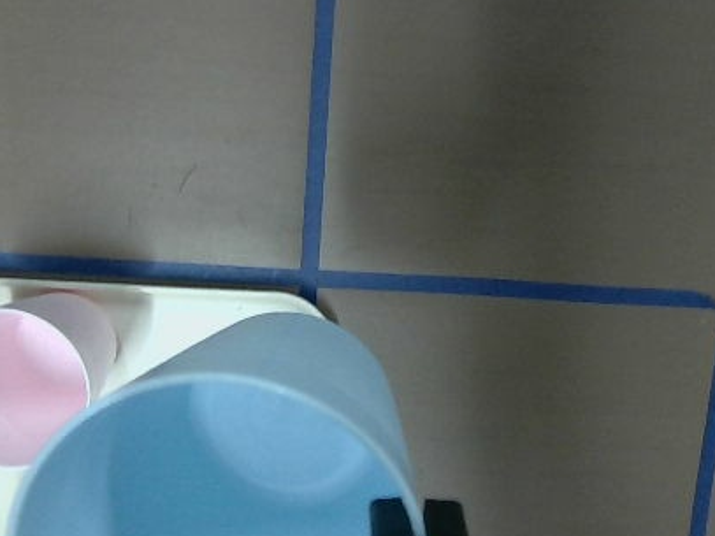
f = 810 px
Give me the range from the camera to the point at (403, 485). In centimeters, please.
14.6cm, roughly.

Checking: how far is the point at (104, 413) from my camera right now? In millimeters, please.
Approximately 176mm.

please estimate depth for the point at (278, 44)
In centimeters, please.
Close to 42.8cm.

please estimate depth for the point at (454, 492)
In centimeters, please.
About 47.5cm from the camera.

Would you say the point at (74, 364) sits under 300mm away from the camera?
No.

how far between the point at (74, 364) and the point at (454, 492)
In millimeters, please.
My estimate is 226mm.

